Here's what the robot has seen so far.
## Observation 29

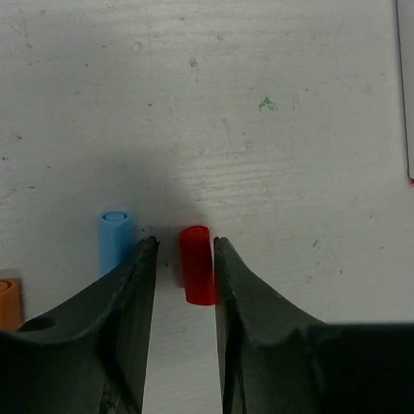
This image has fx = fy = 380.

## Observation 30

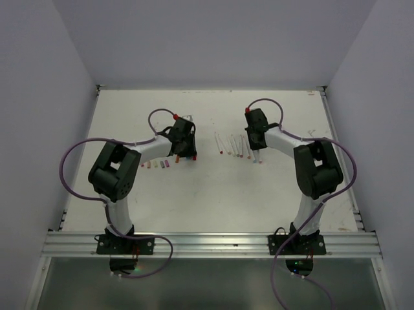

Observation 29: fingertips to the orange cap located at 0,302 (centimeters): 7
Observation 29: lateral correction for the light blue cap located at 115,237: left
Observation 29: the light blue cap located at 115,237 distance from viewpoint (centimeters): 14
